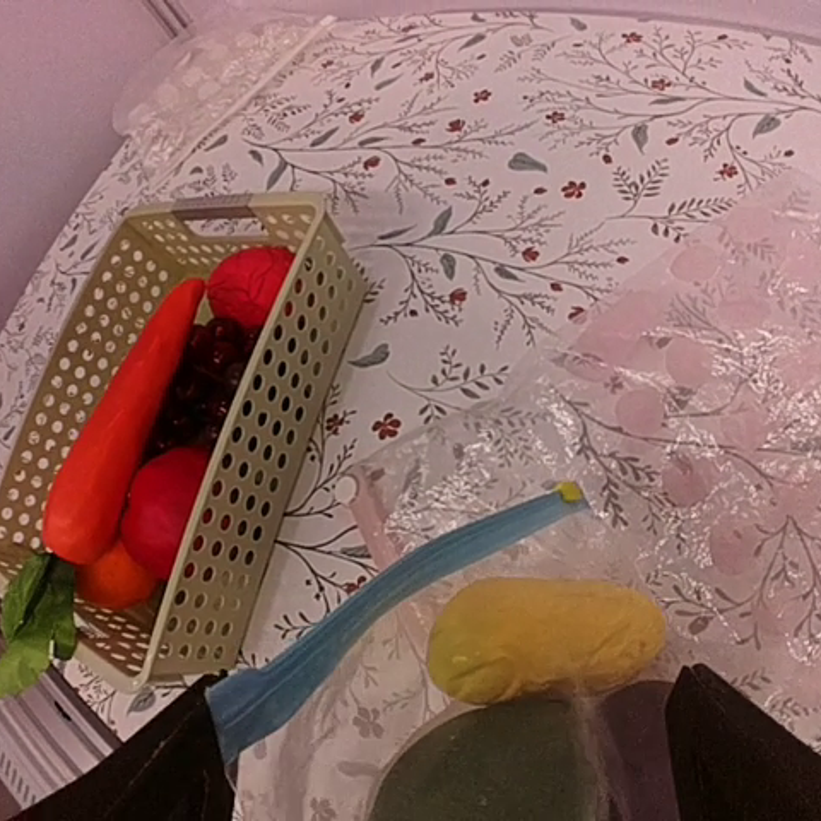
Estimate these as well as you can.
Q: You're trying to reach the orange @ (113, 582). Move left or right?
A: Left.
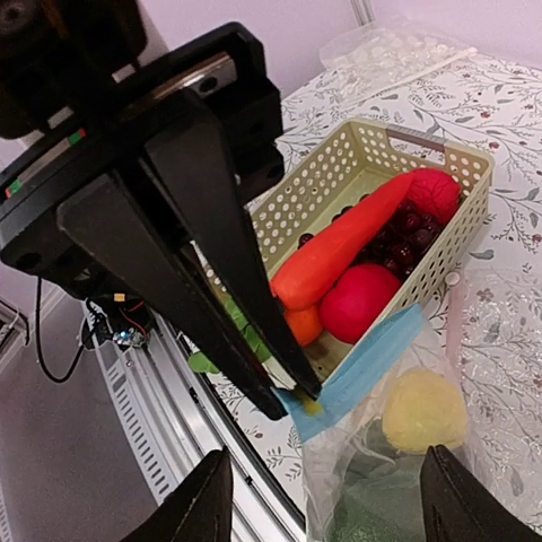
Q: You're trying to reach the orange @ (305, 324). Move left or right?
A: Left.
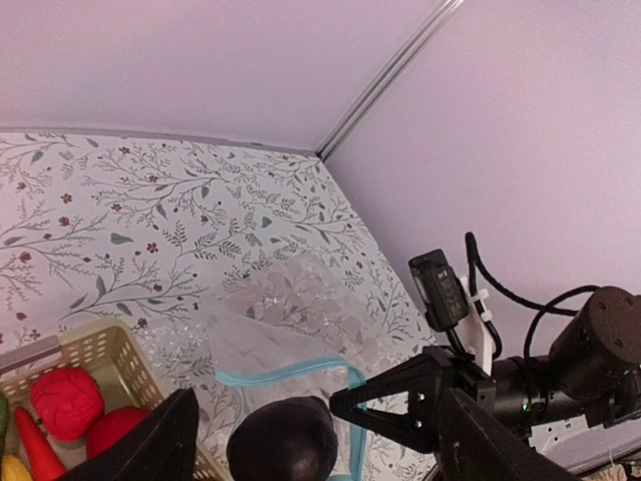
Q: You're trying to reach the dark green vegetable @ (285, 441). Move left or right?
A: Left.
